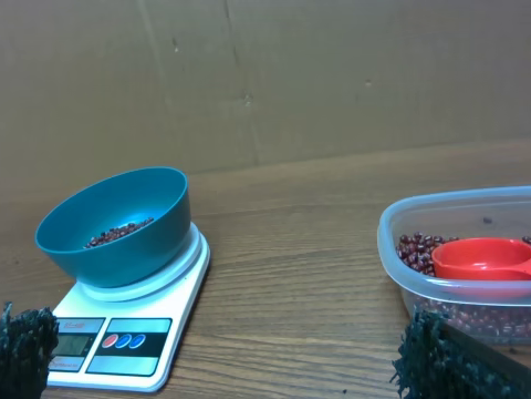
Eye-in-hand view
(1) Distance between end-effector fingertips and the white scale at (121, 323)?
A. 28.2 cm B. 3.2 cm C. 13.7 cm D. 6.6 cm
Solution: A.
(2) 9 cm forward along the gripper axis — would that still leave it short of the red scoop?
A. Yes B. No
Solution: A.
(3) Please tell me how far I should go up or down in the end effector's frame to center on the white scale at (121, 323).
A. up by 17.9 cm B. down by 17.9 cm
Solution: B.
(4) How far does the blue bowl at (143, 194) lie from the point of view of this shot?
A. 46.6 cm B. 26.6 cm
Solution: A.
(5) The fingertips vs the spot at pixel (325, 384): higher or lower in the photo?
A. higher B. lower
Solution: A.
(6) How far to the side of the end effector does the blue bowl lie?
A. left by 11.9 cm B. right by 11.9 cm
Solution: A.
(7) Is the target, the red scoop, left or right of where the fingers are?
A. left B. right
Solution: B.
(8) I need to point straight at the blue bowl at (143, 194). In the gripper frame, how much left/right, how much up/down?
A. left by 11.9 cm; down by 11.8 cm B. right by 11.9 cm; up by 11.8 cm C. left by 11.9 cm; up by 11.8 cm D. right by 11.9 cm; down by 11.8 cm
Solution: A.
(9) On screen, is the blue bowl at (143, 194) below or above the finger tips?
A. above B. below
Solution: A.
